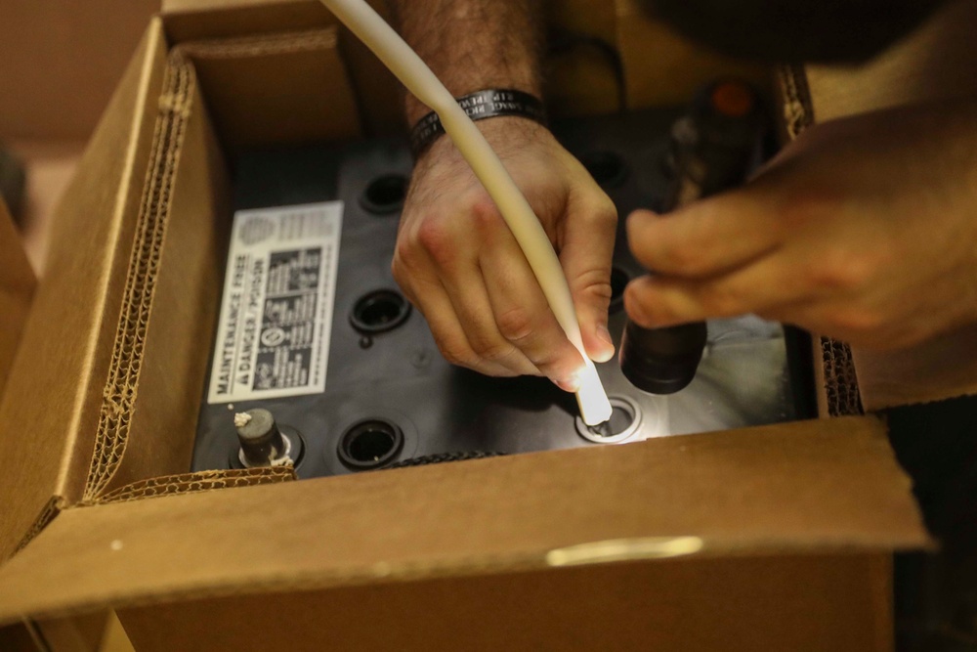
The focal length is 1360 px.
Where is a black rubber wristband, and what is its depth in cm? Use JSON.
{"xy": [479, 112], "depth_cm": 73.8}
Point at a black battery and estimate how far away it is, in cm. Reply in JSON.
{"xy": [398, 344], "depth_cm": 75.4}
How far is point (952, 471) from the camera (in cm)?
67.4
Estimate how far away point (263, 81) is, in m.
0.84
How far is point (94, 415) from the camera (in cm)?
66.0
